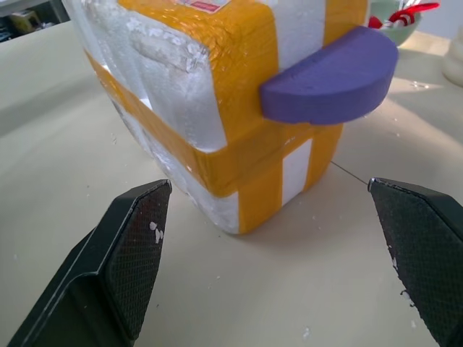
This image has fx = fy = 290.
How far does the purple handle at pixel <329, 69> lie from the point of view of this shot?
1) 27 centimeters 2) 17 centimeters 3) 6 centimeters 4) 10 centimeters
2) 17 centimeters
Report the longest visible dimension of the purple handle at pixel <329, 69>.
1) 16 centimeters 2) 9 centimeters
2) 9 centimeters
